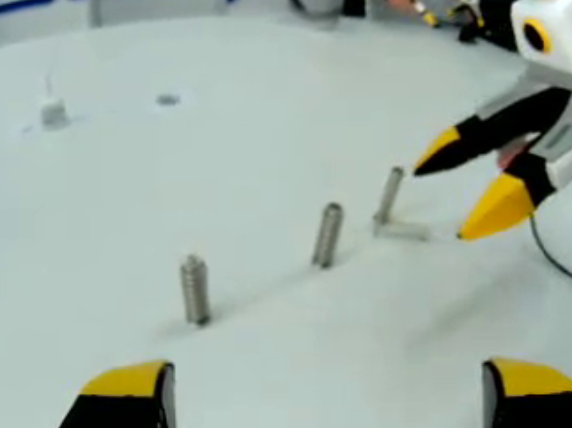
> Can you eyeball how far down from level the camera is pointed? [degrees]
40
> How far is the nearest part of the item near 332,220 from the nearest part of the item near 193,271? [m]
0.093
